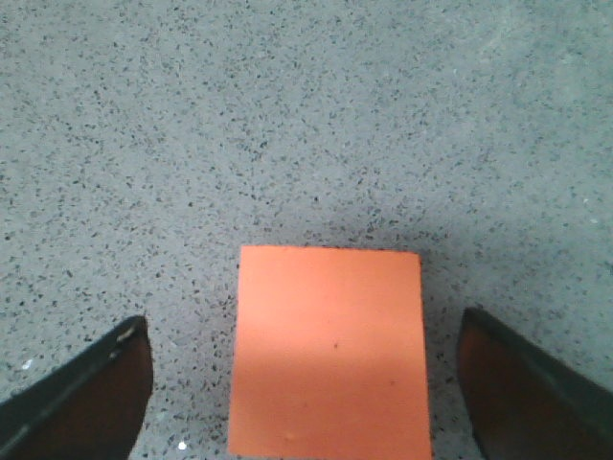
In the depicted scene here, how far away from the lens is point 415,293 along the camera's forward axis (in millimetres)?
154

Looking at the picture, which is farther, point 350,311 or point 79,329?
point 79,329

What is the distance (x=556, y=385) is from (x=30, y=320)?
0.653 ft

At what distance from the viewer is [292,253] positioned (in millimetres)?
156

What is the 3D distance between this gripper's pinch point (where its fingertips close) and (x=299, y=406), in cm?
3.2

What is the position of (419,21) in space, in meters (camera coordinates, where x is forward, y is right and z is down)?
(0.275, 0.067, -0.114)

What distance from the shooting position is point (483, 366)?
0.10 meters

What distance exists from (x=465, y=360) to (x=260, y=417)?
0.06m

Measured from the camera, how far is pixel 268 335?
0.477 ft

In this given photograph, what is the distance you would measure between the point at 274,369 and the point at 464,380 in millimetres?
55

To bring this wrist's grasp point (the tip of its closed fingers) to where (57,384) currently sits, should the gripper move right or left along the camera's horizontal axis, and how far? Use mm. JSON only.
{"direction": "left", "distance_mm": 45}

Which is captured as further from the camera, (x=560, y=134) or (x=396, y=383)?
(x=560, y=134)

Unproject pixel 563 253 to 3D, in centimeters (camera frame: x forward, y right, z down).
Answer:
(22.8, 12.5, 1.7)

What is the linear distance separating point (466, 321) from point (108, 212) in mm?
171

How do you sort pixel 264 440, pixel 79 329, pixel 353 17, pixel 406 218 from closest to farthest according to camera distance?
pixel 264 440 < pixel 79 329 < pixel 406 218 < pixel 353 17

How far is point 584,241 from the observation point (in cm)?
23.1

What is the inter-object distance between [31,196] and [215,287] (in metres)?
0.10

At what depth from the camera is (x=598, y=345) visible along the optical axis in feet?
0.70

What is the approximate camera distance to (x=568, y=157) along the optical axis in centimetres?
24.7

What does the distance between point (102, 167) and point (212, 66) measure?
7.9 centimetres

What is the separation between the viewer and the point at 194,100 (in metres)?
0.25

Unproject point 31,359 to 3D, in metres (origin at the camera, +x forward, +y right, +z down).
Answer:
(0.195, -0.111, 0.058)

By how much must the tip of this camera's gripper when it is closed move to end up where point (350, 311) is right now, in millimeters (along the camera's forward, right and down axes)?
(33, 12, -2)

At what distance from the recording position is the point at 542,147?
24.9 cm

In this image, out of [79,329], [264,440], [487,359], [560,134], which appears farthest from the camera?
[560,134]

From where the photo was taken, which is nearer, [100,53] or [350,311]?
[350,311]

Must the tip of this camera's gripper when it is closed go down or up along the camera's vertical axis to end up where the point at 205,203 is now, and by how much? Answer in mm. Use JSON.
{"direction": "up", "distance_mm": 39}
